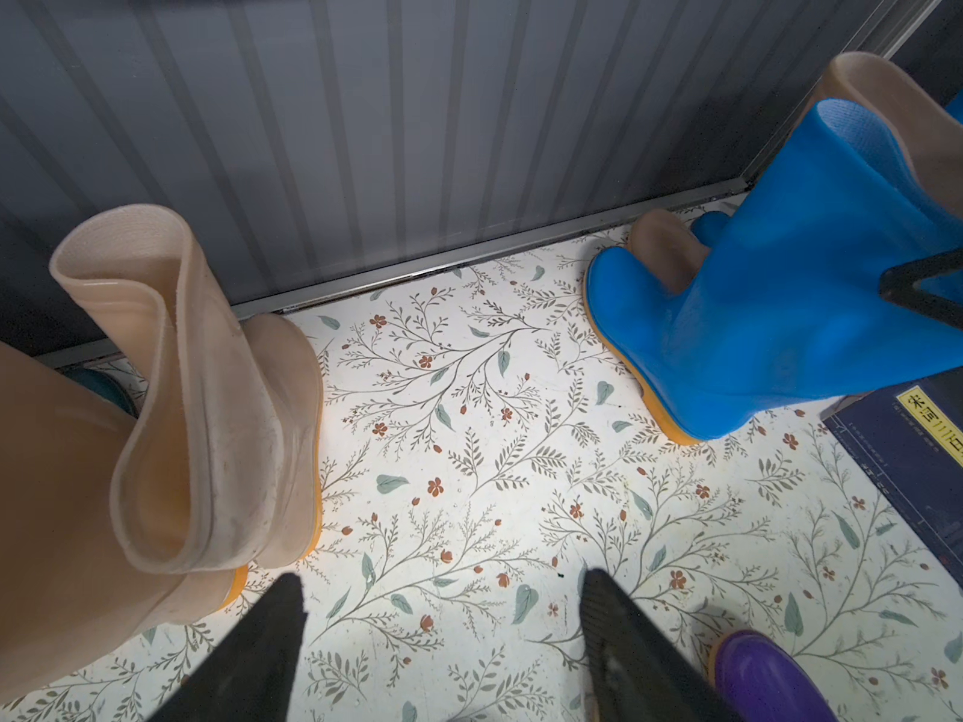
Toward the bright blue boot at (782, 329): must the beige boot at (8, 592) shift left or right in the frame? Format: JSON -> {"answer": "right"}
Going by the picture alone, is the bright blue boot at (782, 329) up or down from the beige boot at (8, 592)? One word. Format: JSON -> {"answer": "up"}
depth check: moving the beige boot at (8, 592) to the bright blue boot at (782, 329), does it go closer to the camera or farther from it? Format: JSON -> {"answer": "farther"}
